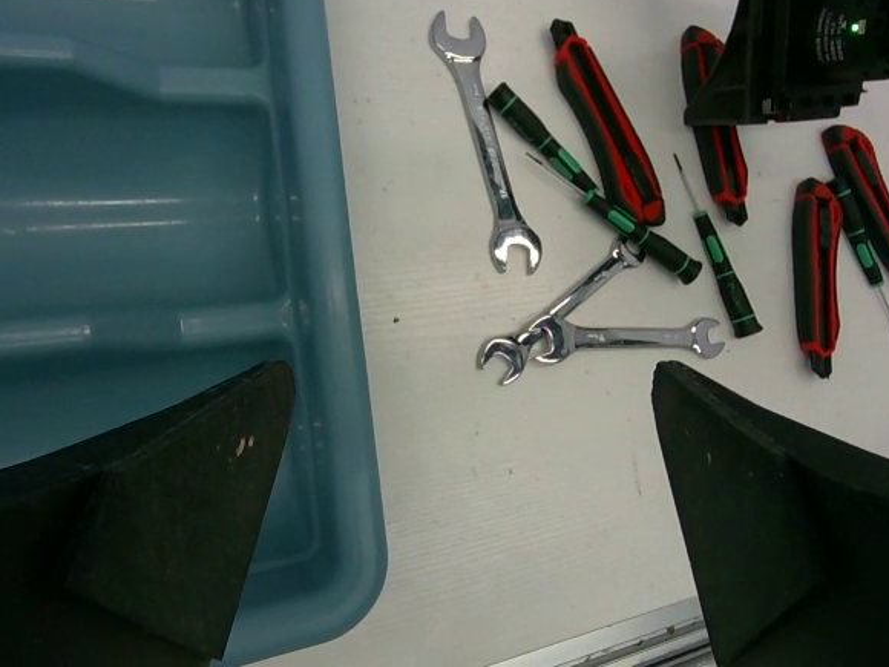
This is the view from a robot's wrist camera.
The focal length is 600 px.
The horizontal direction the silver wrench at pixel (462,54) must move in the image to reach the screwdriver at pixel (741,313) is right.
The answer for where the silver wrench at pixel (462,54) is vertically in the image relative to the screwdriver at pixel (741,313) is up.
